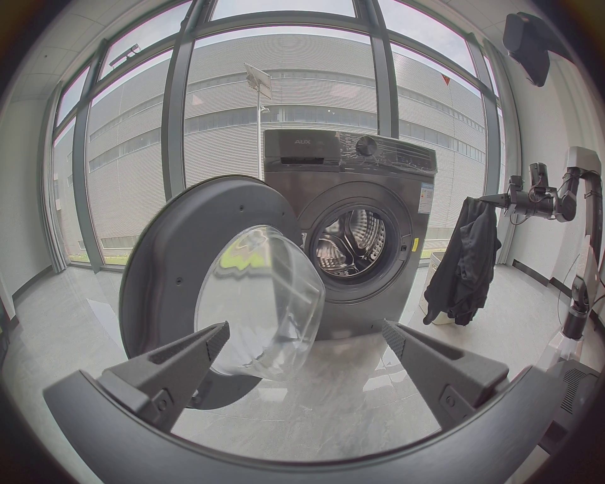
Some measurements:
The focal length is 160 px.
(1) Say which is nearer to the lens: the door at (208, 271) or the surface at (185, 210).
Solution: the surface at (185, 210)
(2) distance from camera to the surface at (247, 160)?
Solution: ~39.5 in
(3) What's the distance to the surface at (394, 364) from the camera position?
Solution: ~21.4 in
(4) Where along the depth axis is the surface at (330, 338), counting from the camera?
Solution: ~27.0 in
